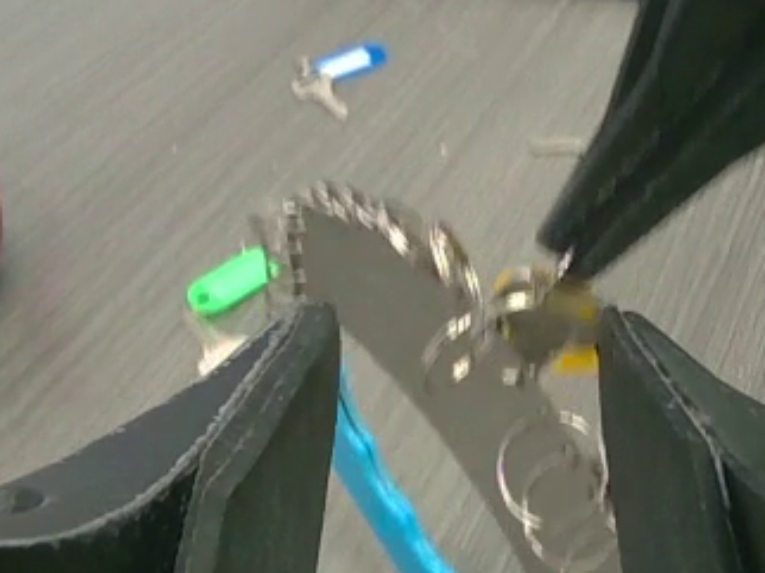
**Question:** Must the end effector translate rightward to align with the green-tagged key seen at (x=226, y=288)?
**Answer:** no

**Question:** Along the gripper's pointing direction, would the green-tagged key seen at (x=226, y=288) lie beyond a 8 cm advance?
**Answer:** yes

